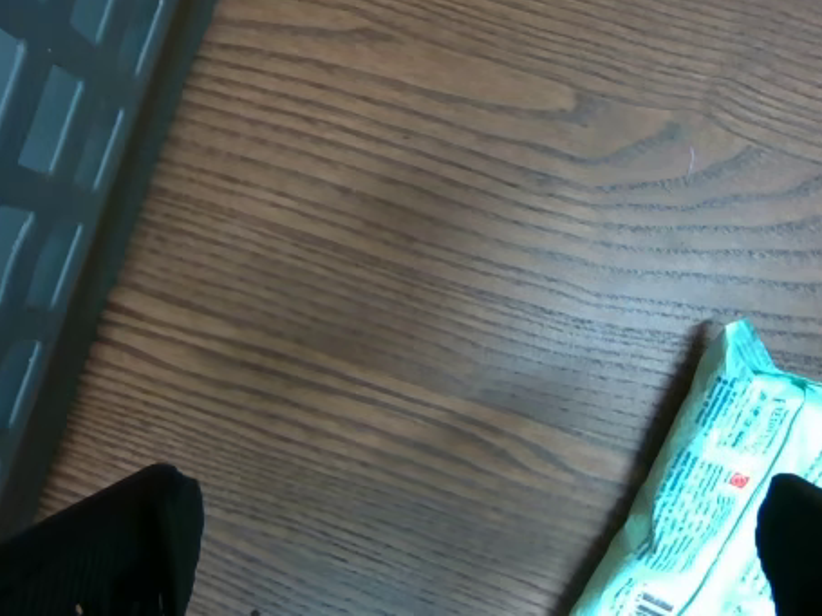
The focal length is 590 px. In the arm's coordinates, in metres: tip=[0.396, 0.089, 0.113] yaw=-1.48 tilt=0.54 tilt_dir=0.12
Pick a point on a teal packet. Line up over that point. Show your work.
Teal packet: at (766, 425)
Where the gripper would land: (475, 412)
Error right in the picture ≈ 0.091 m
Error up in the picture ≈ 0.000 m
Picture right, in the arm's axes = (cos(yaw), sin(yaw)) = (cos(-1.48), sin(-1.48)) = (0.091, -0.996)
Picture up, in the arm's axes = (-sin(yaw), cos(yaw)) = (0.996, 0.091)
Move = error right × picture right + error up × picture up = 0.091 × (0.091, -0.996) + 0.000 × (0.996, 0.091) = (0.008, -0.091) m
Target = tip + move = (0.396, 0.089) + (0.008, -0.091) = (0.404, -0.002) m
Length of the move = √(0.008² + (-0.091)²) = 0.091 m
Lined up to begin with (within 0.02 m)? 0.091 ≥ 0.02, so no
